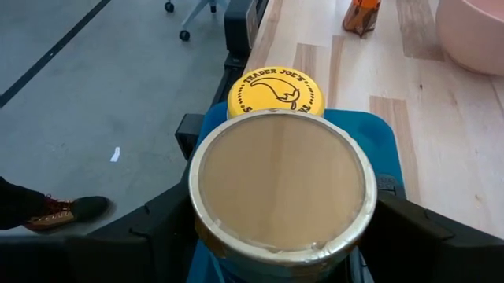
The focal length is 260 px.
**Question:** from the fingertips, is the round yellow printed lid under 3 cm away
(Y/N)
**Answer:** N

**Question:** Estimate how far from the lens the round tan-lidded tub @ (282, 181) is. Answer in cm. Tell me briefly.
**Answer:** Somewhere near 8.2 cm.

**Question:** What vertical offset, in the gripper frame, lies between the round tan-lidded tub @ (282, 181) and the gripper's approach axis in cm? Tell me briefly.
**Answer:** Approximately 1.5 cm up.

